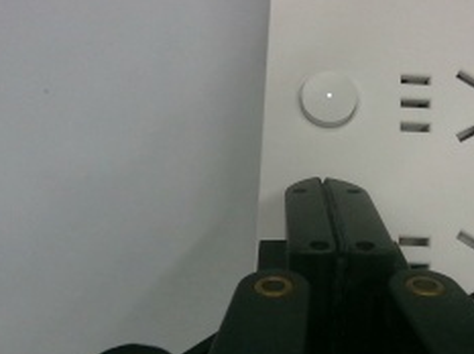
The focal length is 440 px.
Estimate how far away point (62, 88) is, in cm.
14.7
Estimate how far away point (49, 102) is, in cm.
14.6
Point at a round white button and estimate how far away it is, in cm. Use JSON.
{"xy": [328, 98], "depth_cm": 11.4}
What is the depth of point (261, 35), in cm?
15.0
